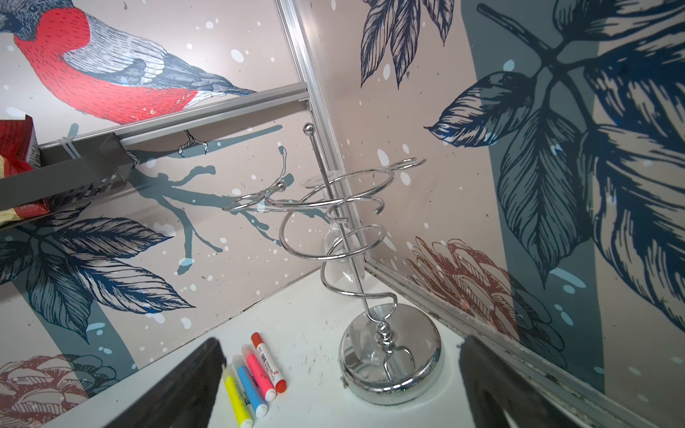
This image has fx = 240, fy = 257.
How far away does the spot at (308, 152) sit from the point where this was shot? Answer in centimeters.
Roughly 62.8 centimeters.

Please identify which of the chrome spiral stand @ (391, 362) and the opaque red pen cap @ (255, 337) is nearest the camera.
The chrome spiral stand.

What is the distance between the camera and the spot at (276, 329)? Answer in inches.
Roughly 18.5 inches.

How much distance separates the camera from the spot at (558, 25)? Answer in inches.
Roughly 7.1 inches.

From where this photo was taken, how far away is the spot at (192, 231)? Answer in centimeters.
Roughly 54.8 centimeters.

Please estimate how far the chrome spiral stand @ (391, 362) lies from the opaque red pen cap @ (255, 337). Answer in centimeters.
Roughly 26.0 centimeters.

